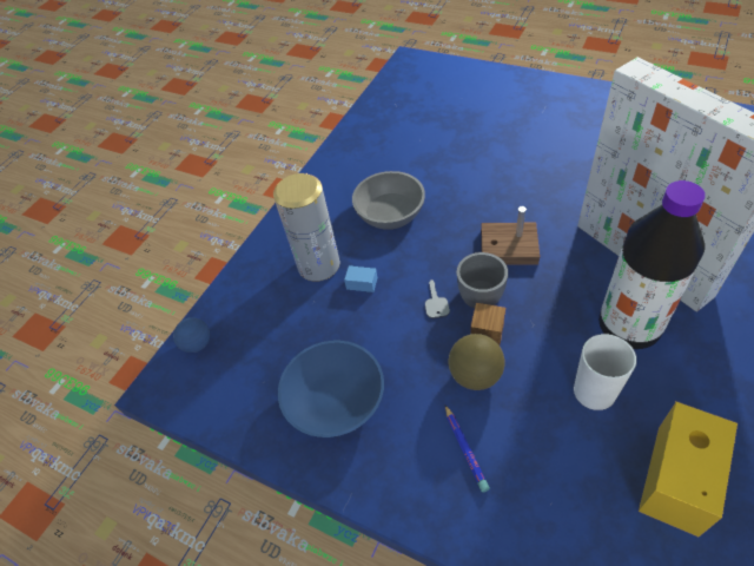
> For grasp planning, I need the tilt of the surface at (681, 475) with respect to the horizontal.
0°
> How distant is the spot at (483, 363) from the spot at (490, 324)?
0.062 m
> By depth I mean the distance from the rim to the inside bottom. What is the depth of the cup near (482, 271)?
0.040 m
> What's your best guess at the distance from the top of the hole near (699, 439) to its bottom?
0.010 m
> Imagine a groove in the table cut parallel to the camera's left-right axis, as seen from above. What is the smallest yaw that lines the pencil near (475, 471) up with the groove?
70°
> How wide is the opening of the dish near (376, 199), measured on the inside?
0.088 m
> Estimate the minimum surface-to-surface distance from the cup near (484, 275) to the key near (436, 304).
0.017 m
